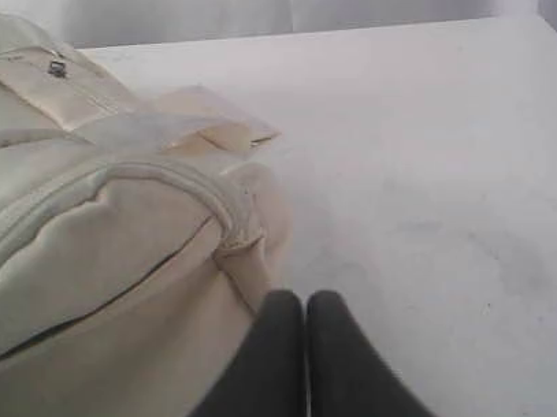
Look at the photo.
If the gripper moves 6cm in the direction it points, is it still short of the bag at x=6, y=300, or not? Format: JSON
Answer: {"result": true}
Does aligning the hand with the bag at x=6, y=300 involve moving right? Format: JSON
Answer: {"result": false}
